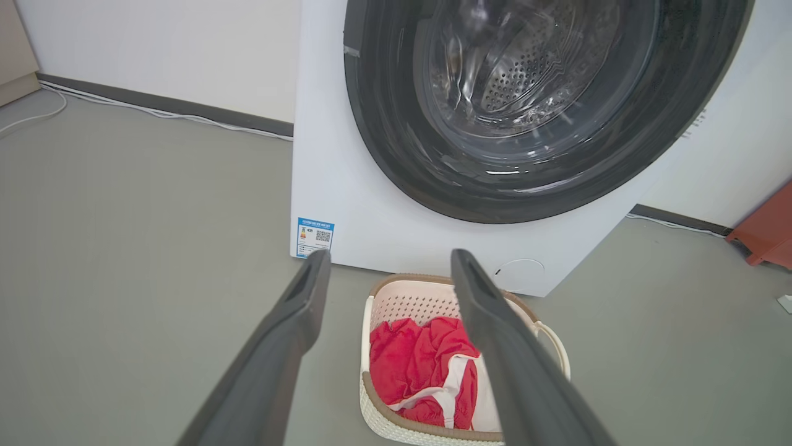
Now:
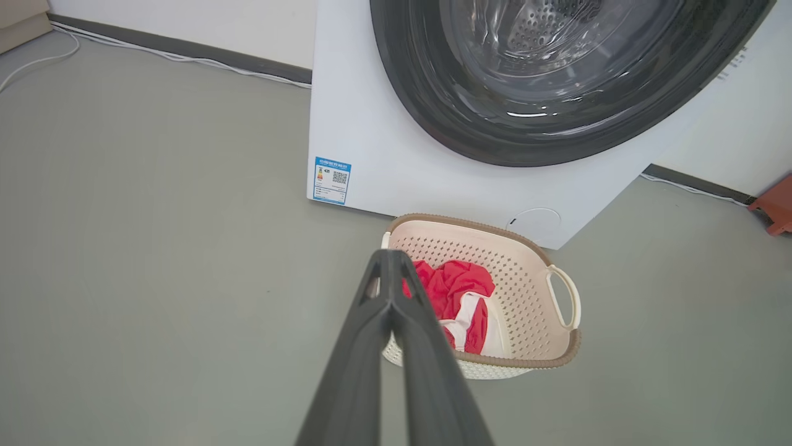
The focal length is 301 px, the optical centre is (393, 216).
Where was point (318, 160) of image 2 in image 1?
[301, 220]
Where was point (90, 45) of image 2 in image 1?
[77, 103]
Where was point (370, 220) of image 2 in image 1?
[356, 276]
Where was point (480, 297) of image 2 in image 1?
[469, 359]
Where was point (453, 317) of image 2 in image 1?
[440, 384]
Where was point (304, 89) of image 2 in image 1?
[287, 142]
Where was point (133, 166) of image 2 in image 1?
[112, 229]
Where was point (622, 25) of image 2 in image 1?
[585, 91]
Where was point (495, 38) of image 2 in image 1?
[468, 101]
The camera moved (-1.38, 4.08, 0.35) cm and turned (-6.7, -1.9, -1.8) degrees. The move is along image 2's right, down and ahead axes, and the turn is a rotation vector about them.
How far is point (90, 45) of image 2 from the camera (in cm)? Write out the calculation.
Match in image 1: (77, 103)
Lens distortion: too large to triangulate
Depth by eye ≈ 86.7 cm
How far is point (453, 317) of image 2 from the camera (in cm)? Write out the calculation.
Match in image 1: (440, 384)
Lens distortion: small
Without the rotation = (440, 384) rotated by (6.7, 1.9, 1.8) degrees = (443, 343)
Shift in y = 343 - 317 = 26 px
Pixels from centre = 343 - 216 = 127 px
Depth = (focal length × move down - pixels from centre × move ahead) / shift = (301 × 4.08 - 127 × 0.35) / 26 = (1228.08 - 44.45) / 26 = 1183.63 / 26 = 45.5 cm
